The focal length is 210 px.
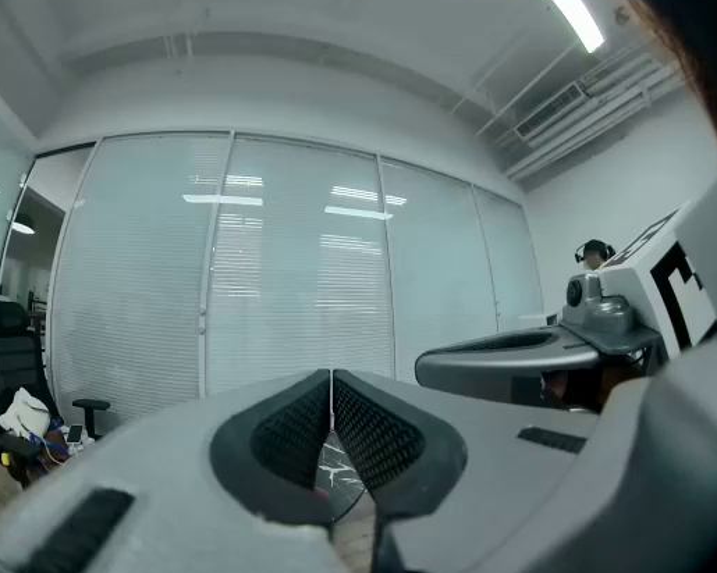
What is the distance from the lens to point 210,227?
95.4 cm

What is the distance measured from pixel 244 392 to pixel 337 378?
46 millimetres

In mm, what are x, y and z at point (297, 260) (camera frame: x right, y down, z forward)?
(-342, -144, 1135)

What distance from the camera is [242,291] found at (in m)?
0.997

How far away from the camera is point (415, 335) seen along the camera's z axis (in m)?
1.369

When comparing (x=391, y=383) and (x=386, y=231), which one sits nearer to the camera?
(x=391, y=383)

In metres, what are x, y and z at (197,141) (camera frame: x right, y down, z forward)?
(-1.048, -0.965, 0.951)

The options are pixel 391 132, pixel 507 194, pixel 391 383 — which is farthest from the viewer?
pixel 507 194

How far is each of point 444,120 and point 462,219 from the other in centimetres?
129.9

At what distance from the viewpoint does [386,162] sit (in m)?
1.499

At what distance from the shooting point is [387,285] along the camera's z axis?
52.70 inches

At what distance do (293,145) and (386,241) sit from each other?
3.073 ft

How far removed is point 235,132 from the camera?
3.446 feet

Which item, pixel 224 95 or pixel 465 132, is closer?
pixel 224 95

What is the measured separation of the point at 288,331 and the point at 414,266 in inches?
36.12

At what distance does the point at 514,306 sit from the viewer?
1853mm

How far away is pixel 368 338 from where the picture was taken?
1239 millimetres

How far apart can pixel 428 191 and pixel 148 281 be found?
203.3 centimetres

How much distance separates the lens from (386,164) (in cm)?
149.7

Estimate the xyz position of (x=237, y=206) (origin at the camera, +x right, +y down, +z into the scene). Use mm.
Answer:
(-692, -460, 1031)

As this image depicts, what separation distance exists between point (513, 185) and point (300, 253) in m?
2.802

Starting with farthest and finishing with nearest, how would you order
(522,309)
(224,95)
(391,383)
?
(522,309)
(224,95)
(391,383)

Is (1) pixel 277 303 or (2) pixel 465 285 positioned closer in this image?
(1) pixel 277 303
